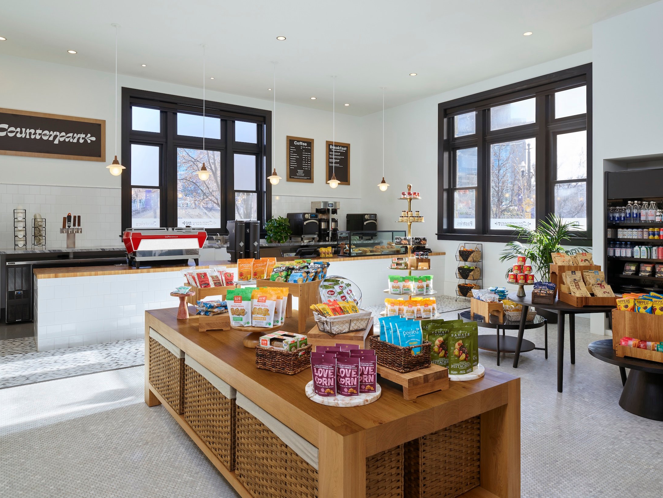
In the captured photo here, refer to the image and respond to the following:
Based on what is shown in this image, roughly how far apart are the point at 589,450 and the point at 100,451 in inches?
110

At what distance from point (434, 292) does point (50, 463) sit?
312 cm

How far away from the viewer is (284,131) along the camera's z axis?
8805mm

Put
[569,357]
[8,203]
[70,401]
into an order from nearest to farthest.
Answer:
1. [70,401]
2. [569,357]
3. [8,203]

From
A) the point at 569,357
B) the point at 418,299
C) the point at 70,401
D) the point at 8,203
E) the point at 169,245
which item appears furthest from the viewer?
the point at 8,203

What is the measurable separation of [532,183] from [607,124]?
1851 millimetres

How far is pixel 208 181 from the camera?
826 centimetres

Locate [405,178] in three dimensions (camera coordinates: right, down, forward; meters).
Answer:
(1.46, -1.38, 8.83)

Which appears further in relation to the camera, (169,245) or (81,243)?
(81,243)

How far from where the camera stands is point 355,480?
1314 millimetres

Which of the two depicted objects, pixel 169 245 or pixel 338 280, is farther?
pixel 169 245

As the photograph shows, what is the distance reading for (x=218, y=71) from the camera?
23.0 feet

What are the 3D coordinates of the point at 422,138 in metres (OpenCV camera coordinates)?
(1.72, -2.08, 8.45)

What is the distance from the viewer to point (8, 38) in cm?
582

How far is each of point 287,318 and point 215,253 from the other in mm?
5223

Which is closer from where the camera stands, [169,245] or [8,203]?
[169,245]

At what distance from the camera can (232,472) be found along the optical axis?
2.08m

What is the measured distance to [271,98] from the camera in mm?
8548

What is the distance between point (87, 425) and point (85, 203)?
4.85 meters

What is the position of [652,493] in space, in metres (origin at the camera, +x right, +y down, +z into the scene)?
(1.54, 1.17, 2.11)

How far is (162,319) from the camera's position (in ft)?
9.77

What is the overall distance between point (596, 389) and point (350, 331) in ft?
8.44

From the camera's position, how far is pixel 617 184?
4.95m
